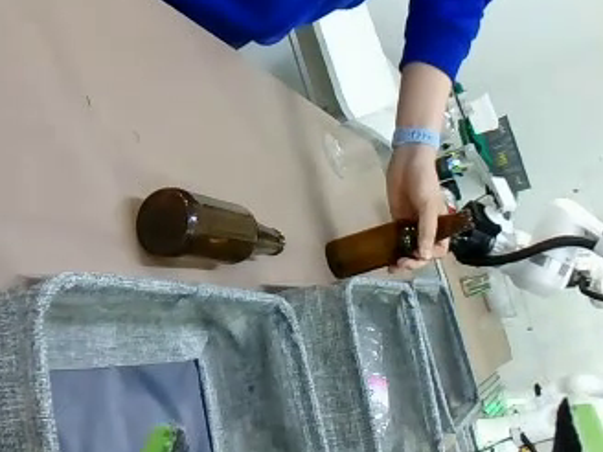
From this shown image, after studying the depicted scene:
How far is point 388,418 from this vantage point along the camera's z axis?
2.515 feet

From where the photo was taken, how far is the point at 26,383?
10.18 inches

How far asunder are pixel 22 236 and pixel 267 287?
12.81 inches

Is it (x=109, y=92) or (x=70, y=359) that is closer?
(x=70, y=359)

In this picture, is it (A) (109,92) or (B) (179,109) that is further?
(B) (179,109)

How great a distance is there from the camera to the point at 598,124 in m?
3.42

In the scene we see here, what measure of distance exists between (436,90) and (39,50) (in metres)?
0.56

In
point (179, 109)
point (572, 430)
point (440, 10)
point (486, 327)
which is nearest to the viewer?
point (572, 430)

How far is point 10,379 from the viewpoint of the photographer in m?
0.26

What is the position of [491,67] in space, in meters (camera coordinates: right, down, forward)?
(1.047, -0.872, 3.495)

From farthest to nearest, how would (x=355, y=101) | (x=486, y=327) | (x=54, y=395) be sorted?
(x=486, y=327) > (x=355, y=101) > (x=54, y=395)

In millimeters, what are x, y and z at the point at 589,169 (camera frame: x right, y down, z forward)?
(1577, -315, 3421)

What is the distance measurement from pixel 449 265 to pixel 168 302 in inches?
76.50

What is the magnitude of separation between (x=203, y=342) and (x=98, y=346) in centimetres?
11.7

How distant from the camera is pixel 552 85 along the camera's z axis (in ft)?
11.66

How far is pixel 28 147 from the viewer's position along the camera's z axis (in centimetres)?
41.7

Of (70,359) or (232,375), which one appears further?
(232,375)

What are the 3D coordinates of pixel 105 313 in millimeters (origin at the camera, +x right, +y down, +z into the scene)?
(-121, 54, 399)

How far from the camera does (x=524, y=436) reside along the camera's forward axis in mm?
2061

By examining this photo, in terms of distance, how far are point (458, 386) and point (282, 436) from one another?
26.40 inches

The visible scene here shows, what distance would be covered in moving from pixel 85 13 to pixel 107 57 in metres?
0.04

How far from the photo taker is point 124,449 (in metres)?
0.40

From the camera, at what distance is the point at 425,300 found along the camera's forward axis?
3.638ft
